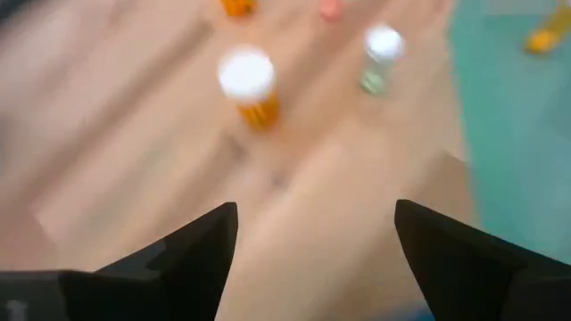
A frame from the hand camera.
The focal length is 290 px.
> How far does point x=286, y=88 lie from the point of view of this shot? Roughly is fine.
It's roughly 30 centimeters from the lens.
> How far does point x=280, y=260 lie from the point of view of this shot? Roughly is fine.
It's roughly 25 centimeters from the lens.
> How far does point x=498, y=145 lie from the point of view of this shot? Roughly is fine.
It's roughly 26 centimeters from the lens.
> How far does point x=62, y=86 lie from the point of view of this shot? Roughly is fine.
It's roughly 33 centimeters from the lens.
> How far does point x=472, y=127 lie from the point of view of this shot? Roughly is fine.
It's roughly 27 centimeters from the lens.
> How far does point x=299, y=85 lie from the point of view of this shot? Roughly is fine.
It's roughly 30 centimeters from the lens.
